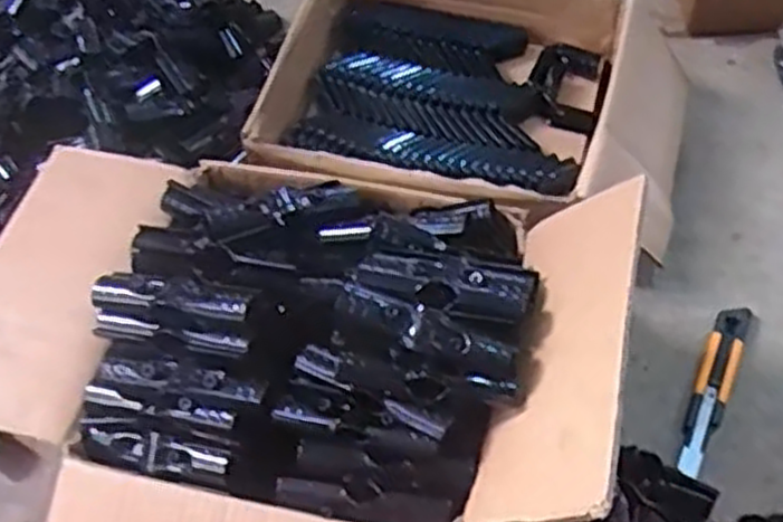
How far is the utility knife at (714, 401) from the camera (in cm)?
82.8
